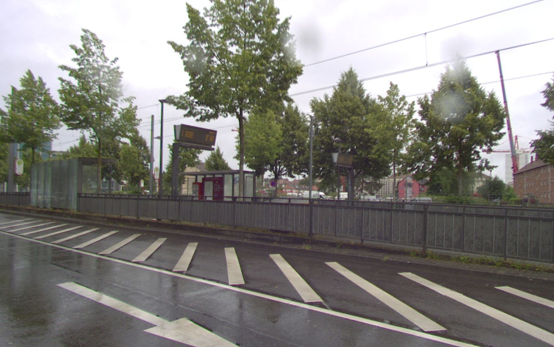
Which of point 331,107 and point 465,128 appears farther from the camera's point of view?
point 331,107

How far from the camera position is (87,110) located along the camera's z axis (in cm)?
1689

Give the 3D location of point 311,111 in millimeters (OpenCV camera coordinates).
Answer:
(3263, -5682, 35797)

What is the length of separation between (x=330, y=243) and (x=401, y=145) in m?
12.5

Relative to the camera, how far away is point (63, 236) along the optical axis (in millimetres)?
13093

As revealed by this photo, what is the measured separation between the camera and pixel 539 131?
2645 centimetres

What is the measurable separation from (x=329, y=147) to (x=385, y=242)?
88.8 ft

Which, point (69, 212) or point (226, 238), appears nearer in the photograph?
point (226, 238)

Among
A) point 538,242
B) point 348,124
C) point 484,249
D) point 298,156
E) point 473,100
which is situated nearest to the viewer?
point 538,242

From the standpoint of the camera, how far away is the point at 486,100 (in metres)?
28.9

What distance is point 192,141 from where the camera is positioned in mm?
14211

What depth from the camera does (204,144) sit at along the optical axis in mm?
14576

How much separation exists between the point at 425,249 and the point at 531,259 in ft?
6.18

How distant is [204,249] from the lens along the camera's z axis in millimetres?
12071

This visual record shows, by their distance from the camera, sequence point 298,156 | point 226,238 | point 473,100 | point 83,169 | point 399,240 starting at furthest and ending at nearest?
point 298,156 → point 473,100 → point 83,169 → point 226,238 → point 399,240

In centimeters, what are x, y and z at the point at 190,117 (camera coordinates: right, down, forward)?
(-288, -180, 1276)

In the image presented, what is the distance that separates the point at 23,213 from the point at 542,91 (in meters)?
35.2

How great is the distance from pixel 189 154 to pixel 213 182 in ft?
11.9

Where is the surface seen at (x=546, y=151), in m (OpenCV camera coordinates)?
(18.28, -1.46, 25.22)

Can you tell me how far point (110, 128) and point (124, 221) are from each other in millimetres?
5254

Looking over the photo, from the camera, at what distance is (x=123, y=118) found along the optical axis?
1810cm

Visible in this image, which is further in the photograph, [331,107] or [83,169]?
[331,107]

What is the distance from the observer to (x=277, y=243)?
9410mm
